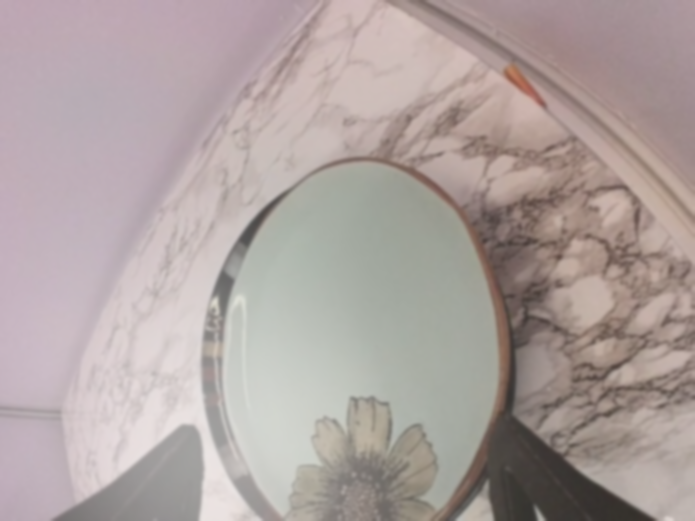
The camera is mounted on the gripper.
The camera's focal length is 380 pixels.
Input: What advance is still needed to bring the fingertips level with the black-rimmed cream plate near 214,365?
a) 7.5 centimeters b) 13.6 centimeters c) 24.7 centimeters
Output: b
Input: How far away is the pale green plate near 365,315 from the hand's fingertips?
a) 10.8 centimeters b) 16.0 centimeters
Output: a
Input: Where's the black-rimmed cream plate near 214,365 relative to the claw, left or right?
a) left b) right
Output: a
